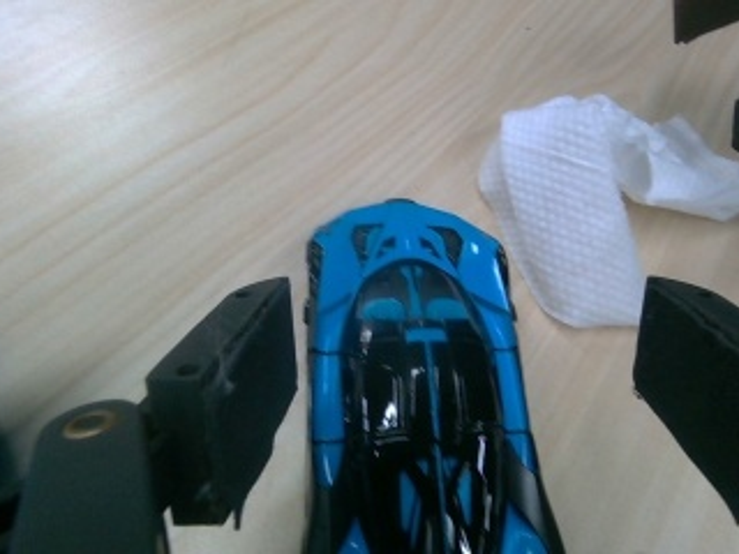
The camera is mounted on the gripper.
distance camera to the spot at pixel 375,199 ... 20.3cm
distance camera to the spot at pixel 710,407 ... 6.6cm
distance camera to the spot at pixel 647,268 ... 19.9cm
distance camera to the spot at pixel 40,130 ... 20.4cm
distance camera to the spot at pixel 608,197 ... 17.3cm
distance camera to the spot at pixel 396,317 ... 15.0cm
